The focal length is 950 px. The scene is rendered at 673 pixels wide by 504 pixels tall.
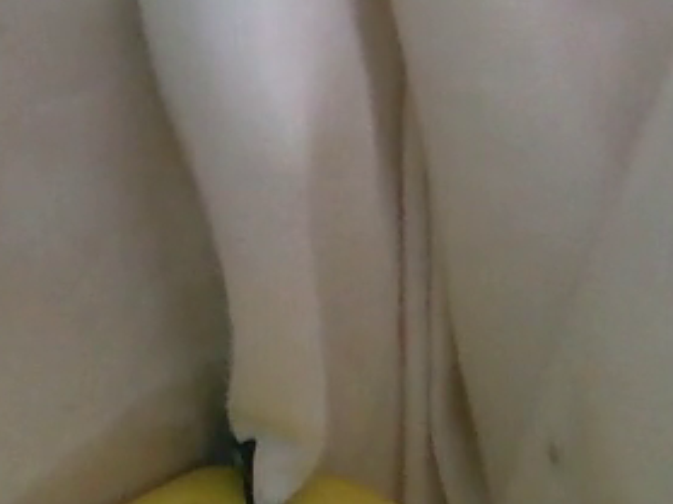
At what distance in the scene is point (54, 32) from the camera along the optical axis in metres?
0.06

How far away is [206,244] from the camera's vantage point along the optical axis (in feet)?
0.28

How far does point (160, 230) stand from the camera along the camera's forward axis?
0.258ft

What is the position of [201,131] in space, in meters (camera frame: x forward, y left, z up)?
(0.077, 0.011, 0.010)

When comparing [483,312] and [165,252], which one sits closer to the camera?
[165,252]

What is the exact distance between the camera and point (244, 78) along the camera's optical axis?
0.08 metres

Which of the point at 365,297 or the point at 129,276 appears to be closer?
the point at 129,276

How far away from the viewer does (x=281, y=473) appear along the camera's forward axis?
0.09 meters

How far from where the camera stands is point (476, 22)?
96 mm

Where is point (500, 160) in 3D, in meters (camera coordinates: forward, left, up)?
(0.099, -0.017, 0.010)

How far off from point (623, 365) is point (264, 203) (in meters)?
0.04

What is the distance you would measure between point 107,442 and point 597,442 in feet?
0.14

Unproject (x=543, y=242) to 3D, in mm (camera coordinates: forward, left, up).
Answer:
(99, -21, 1)

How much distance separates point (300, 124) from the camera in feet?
0.27

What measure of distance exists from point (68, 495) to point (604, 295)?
0.05 meters

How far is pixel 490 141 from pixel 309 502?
0.04 meters

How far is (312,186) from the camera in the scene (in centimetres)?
8.8

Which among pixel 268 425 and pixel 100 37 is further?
pixel 268 425

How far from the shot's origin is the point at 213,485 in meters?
0.09

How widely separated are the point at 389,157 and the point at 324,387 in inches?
0.99
